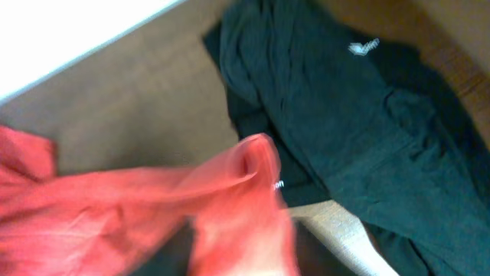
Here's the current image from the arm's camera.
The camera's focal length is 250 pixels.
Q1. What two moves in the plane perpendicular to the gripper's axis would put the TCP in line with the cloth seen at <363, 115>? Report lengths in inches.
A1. right by 6.8 in, down by 1.9 in

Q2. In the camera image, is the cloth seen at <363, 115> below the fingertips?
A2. no

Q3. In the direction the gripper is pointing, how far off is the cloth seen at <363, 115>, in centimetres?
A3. ~26.9 cm

